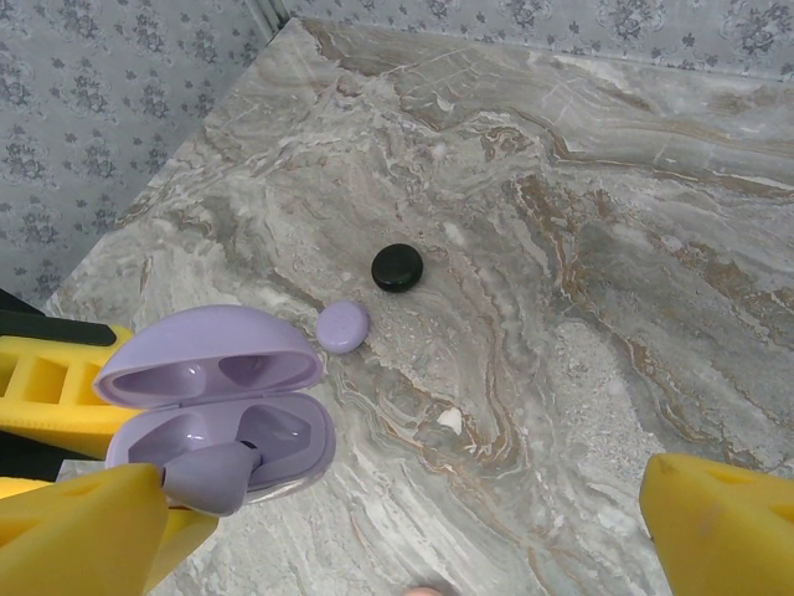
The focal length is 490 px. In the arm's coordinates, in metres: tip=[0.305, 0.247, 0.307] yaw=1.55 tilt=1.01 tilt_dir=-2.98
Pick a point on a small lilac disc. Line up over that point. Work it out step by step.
Small lilac disc: at (344, 325)
Where the gripper would land: (523, 554)
Error right in the picture: about -0.129 m
Error up in the picture: about 0.187 m
Picture right, in the arm's axes = (cos(yaw), sin(yaw)) = (cos(1.55), sin(1.55)) = (0.021, 1.000)
Picture up, in the arm's axes = (-sin(yaw), cos(yaw)) = (-1.000, 0.021)
Move = error right * picture right + error up * picture up = -0.129 * (0.021, 1.000) + 0.187 * (-1.000, 0.021) = (-0.190, -0.125) m
Target = tip + move = (0.305, 0.247) + (-0.190, -0.125) = (0.115, 0.122) m
Distance to move = sqrt((-0.190)^2 + (-0.125)^2) = 0.227 m
Lined up before moving (within 0.02 m)? 0.227 >= 0.02, so no
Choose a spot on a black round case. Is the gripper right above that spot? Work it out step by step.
Black round case: at (397, 266)
Where the gripper would land: (523, 554)
Error right in the picture: about -0.077 m
Error up in the picture: about 0.238 m
Picture right, in the arm's axes = (cos(yaw), sin(yaw)) = (cos(1.55), sin(1.55)) = (0.021, 1.000)
Picture up, in the arm's axes = (-sin(yaw), cos(yaw)) = (-1.000, 0.021)
Move = error right * picture right + error up * picture up = -0.077 * (0.021, 1.000) + 0.238 * (-1.000, 0.021) = (-0.240, -0.072) m
Target = tip + move = (0.305, 0.247) + (-0.240, -0.072) = (0.065, 0.175) m
Distance to move = sqrt((-0.240)^2 + (-0.072)^2) = 0.251 m
Lined up (within 0.02 m)? 0.251 >= 0.02, so no
